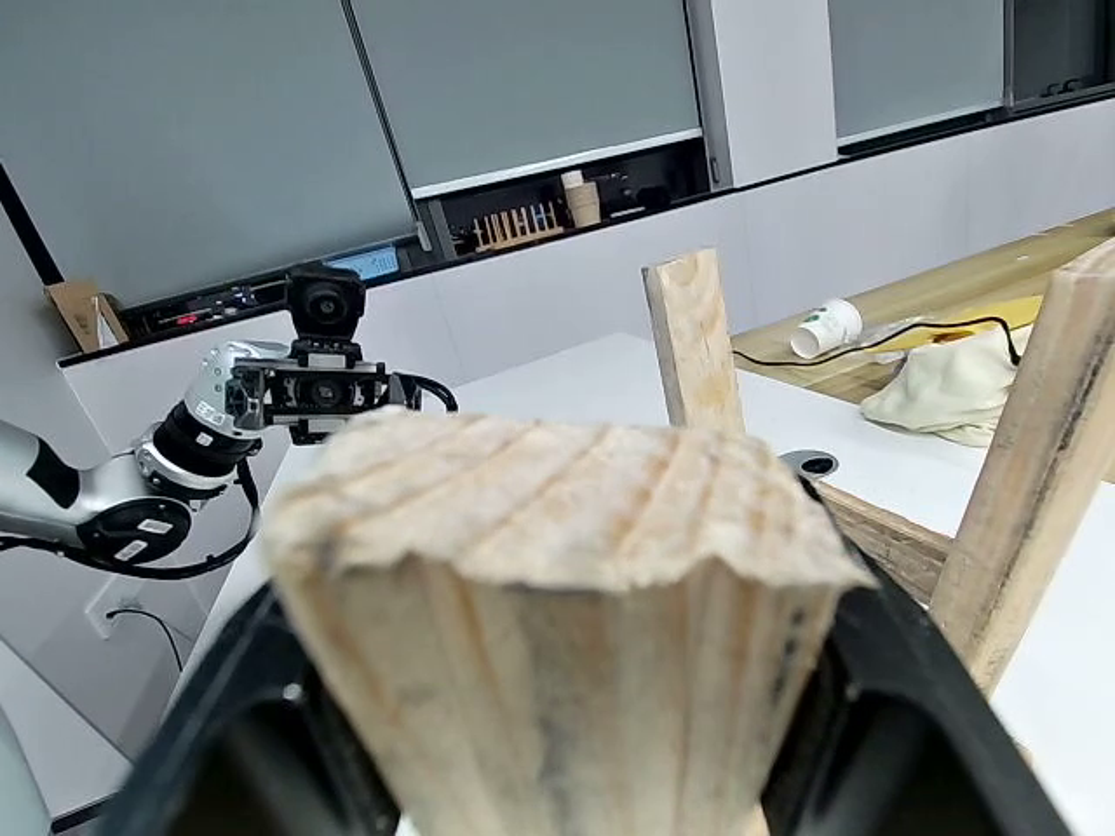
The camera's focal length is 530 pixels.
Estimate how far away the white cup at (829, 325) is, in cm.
84.1
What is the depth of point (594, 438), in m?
0.070
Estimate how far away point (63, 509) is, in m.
0.389
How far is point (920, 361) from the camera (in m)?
0.505
